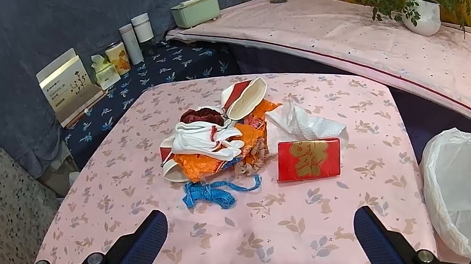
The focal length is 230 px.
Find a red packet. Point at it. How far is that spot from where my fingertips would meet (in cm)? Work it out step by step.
Where the fingertips would meet: at (258, 202), depth ≈ 13.1 cm
Red packet: at (316, 158), depth ≈ 31.1 cm
Forward = object depth - fingertip depth = 31.1 - 13.1 = 18.0 cm
Right of the fingertips ≈ 8.1 cm
Down from the fingertips ≈ -1.2 cm
Distance = sqrt(forward^2 + right^2 + down^2) = sqrt(18.0^2 + 8.1^2 + (-1.2)^2) = 19.8 cm
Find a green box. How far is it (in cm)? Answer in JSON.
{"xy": [195, 11], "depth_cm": 84.1}
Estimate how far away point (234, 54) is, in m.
0.91
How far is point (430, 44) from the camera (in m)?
0.55
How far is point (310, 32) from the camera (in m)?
0.65
